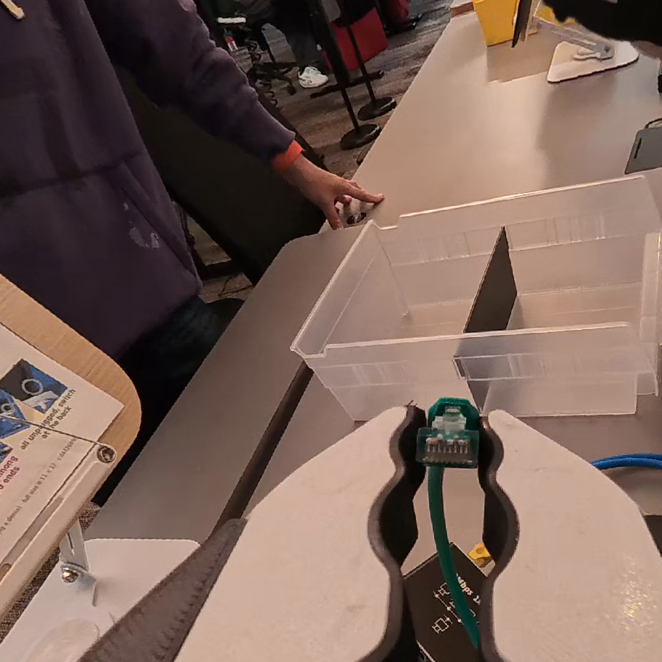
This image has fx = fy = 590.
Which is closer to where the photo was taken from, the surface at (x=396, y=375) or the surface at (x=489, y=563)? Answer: surface at (x=489, y=563)
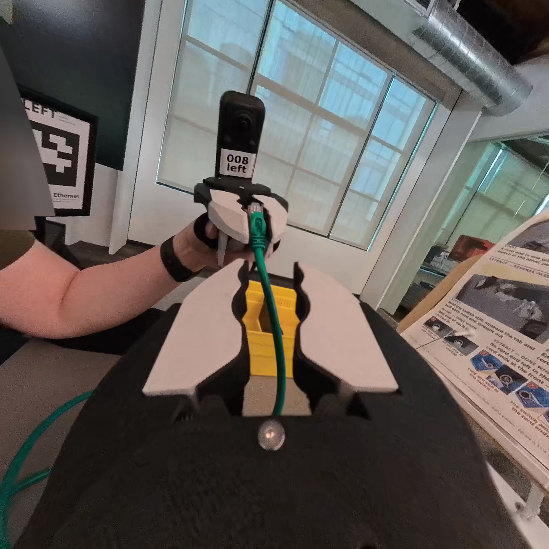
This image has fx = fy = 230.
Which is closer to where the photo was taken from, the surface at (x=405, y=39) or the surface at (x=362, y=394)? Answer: surface at (x=362, y=394)
